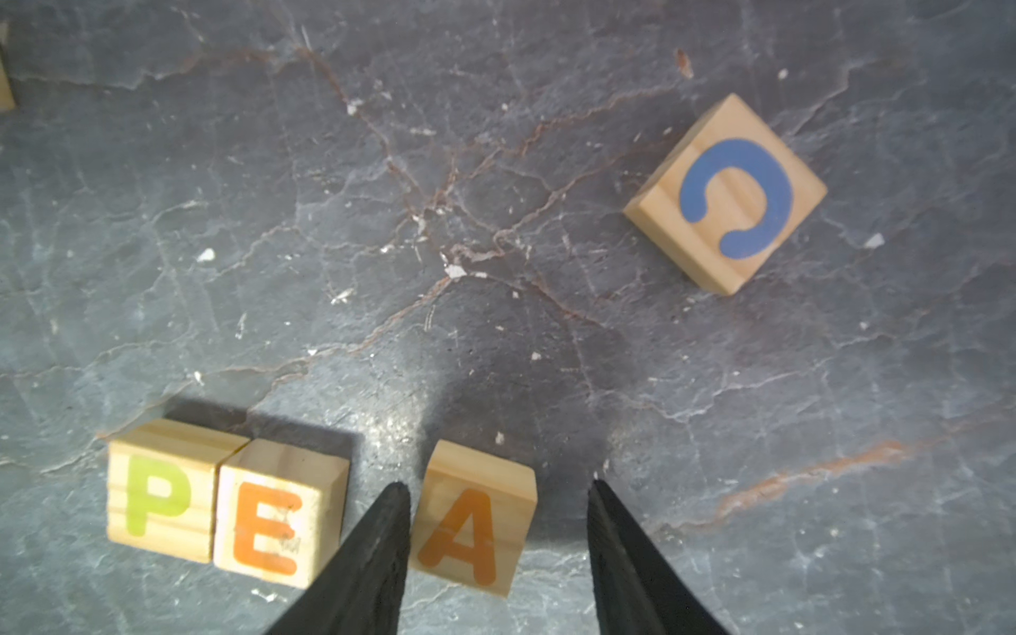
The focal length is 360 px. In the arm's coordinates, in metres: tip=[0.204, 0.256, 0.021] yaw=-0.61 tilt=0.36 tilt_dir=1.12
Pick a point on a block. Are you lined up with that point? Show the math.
Block: at (475, 522)
Where the gripper would land: (502, 510)
Offset right in the image ≈ -0.006 m
Offset up in the image ≈ 0.000 m
Image right, in the arm's axes = (cos(yaw), sin(yaw)) = (cos(-0.61), sin(-0.61)) = (0.820, -0.573)
Image up, in the arm's axes = (-sin(yaw), cos(yaw)) = (0.573, 0.820)
Move = offset right * image right + offset up * image up = -0.006 * (0.820, -0.573) + 0.000 * (0.573, 0.820) = (-0.005, 0.003) m
New position = tip + move = (0.204, 0.256) + (-0.005, 0.003) = (0.199, 0.259) m
Distance to move = sqrt((-0.005)^2 + 0.003^2) = 0.006 m
Lined up (within 0.02 m)? 0.006 < 0.02, so yes
